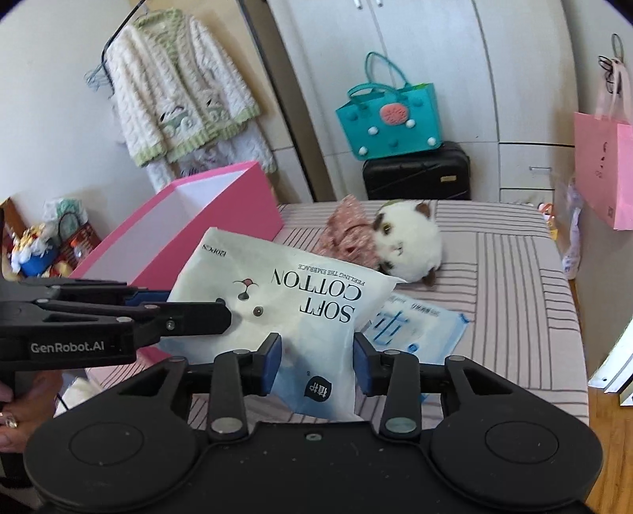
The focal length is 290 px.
distance from camera to the striped table at (514, 277) (inches) ... 9.7
straight-line distance the spot at pixel (121, 320) to the striped table at (514, 277) (inches) ... 12.5
point-to-point distance the spot at pixel (205, 203)–the spot at pixel (383, 362) (inches) ... 18.2
